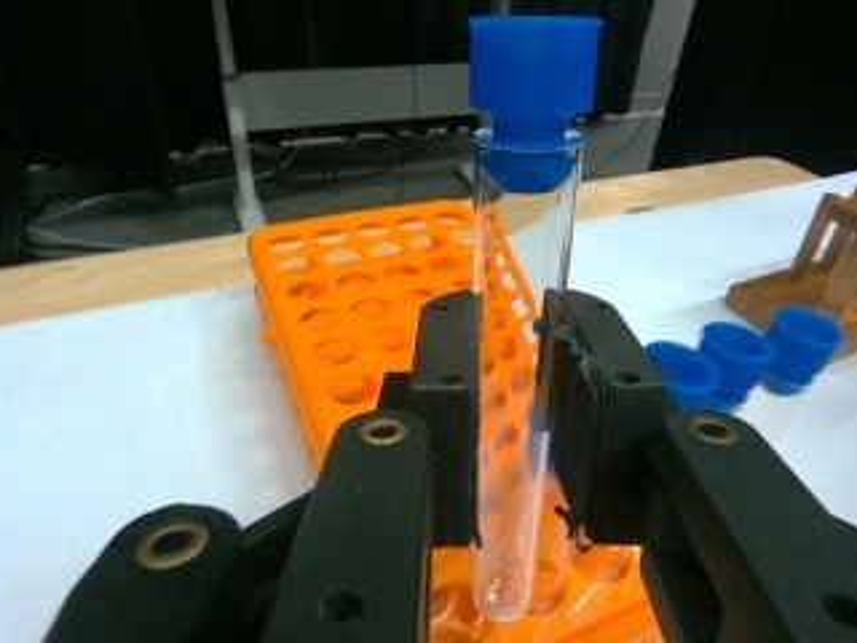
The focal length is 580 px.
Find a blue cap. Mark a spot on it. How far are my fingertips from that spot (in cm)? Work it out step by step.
Where the fingertips would meet: pixel (507, 361), depth: about 11.4 cm
Blue cap: pixel (807, 336), depth: about 14.2 cm
Ahead = object depth - fingertip depth = 14.2 - 11.4 = 2.8 cm
Right of the fingertips: about 7.6 cm
Down from the fingertips: about -0.4 cm
Straight-line distance = sqrt(ahead^2 + right^2 + down^2) = sqrt(2.8^2 + 7.6^2 + (-0.4)^2) = 8.1 cm
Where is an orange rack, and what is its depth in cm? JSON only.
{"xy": [352, 266], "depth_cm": 27.9}
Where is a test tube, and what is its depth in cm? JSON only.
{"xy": [526, 49], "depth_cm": 5.9}
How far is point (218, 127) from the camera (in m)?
1.992
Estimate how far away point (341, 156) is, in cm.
208.1
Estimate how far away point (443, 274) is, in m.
0.278
